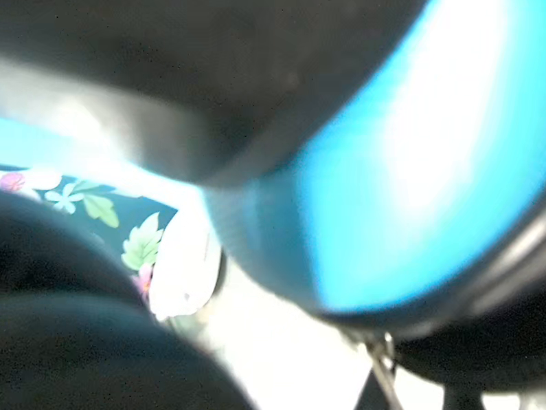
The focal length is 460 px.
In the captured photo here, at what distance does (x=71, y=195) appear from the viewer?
709mm

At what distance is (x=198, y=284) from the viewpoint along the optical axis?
50.0 cm

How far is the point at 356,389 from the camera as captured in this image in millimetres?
297

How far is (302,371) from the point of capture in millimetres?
357

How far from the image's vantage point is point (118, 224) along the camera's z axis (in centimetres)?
74.0
